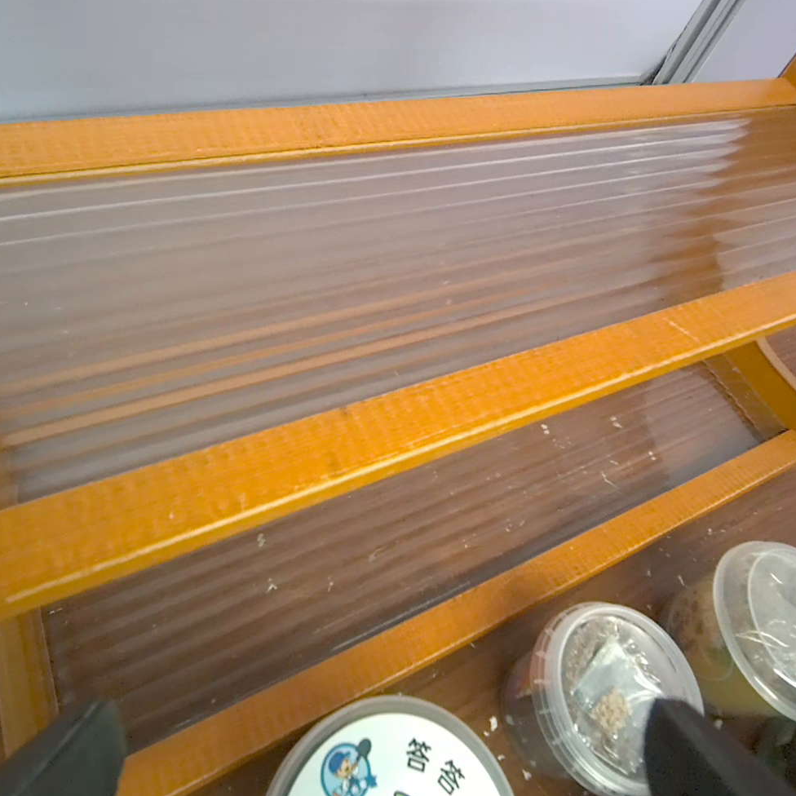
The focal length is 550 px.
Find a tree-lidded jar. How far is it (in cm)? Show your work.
Position in the image: (389, 791)
Opposite edges: (278, 770), (501, 770)
Apparent span = 501 - 278 = 223 px
True span ≈ 7.2 cm
Distance from the camera = focal length * true span / apparent span = 550 * 7.2 / 223 = 17.8 cm
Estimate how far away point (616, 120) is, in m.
0.261
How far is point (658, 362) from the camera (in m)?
0.181
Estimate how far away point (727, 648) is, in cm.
25.6
